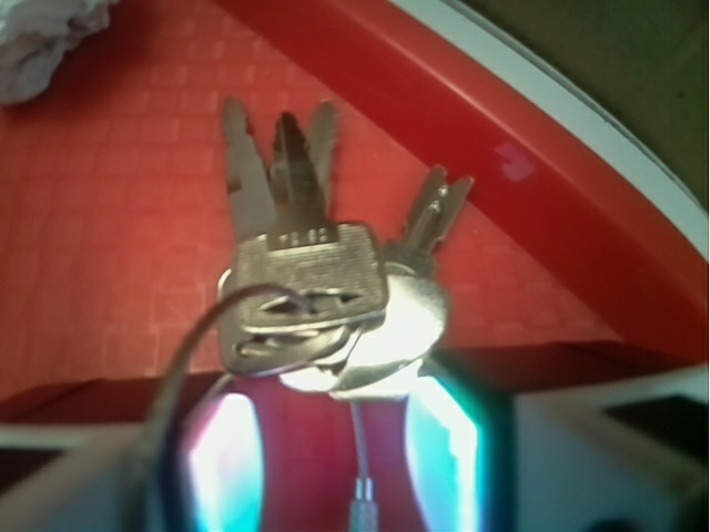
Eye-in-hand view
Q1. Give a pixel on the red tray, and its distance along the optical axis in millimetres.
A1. (x=110, y=222), 70 millimetres

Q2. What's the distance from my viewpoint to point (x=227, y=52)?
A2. ~84 millimetres

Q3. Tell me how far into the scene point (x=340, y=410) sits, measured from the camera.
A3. ~68 millimetres

